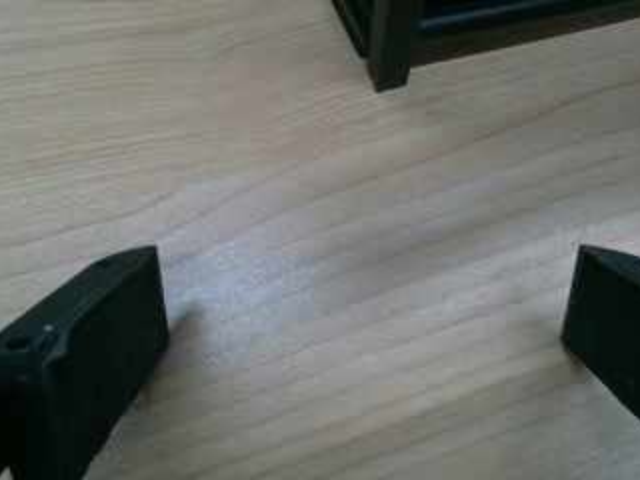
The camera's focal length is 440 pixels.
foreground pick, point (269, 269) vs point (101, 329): Point (101, 329).
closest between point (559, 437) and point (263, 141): Point (559, 437).
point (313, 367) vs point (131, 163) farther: Point (131, 163).
